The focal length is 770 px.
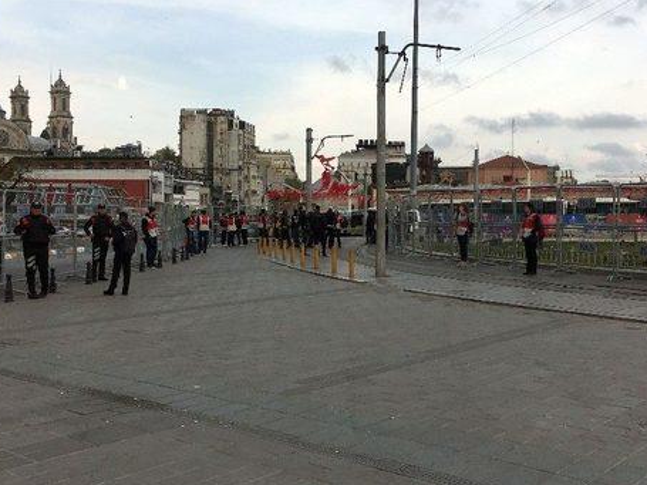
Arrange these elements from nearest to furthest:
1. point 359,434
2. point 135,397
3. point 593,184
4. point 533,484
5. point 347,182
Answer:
point 533,484 → point 359,434 → point 135,397 → point 593,184 → point 347,182

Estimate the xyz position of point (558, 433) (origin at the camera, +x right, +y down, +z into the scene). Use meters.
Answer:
(1.70, 1.38, 5.58)

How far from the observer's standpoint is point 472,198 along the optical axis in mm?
21834

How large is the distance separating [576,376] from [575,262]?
36.2 feet

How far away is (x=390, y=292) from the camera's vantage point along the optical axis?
1562 centimetres

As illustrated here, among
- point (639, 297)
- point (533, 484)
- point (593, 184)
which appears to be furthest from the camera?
point (593, 184)

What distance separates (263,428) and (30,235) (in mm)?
9994

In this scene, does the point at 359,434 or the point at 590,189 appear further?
the point at 590,189

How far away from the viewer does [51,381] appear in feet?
24.1

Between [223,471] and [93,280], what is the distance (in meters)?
13.8

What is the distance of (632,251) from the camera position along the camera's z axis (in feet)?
53.6

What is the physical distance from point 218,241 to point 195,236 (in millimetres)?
13873

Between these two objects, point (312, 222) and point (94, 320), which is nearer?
point (94, 320)

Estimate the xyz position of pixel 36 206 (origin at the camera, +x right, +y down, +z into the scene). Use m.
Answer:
(-5.22, -0.64, 14.22)

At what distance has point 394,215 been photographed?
1102 inches

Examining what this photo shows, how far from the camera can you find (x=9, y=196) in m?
16.0

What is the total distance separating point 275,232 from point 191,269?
12.3 m

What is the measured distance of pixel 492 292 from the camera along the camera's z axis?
14.9 metres

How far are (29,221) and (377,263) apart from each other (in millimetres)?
7729

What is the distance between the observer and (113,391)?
6.93m

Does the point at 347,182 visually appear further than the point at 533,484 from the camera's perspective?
Yes

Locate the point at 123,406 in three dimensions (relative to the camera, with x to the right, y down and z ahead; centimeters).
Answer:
(-166, 135, 643)

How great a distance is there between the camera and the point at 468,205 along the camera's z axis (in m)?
21.7
